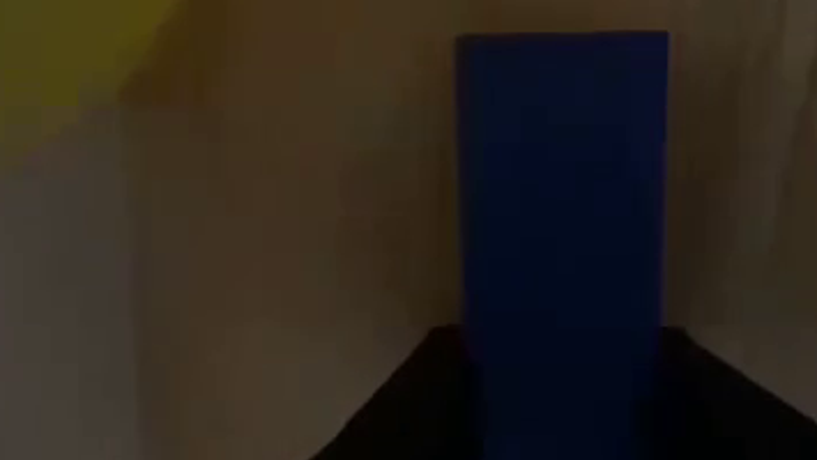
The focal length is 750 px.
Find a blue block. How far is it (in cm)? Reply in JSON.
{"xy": [562, 95], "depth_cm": 8.6}
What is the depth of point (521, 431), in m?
0.095
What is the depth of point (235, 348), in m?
0.117
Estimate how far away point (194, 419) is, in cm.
12.1
